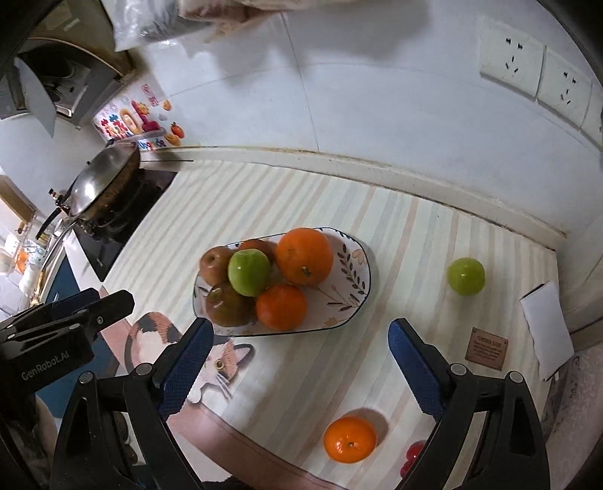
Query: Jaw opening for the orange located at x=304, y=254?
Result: I'd estimate 72 millimetres.
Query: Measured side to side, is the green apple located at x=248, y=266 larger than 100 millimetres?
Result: no
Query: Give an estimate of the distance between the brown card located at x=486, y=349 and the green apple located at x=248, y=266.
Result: 353 millimetres or so.
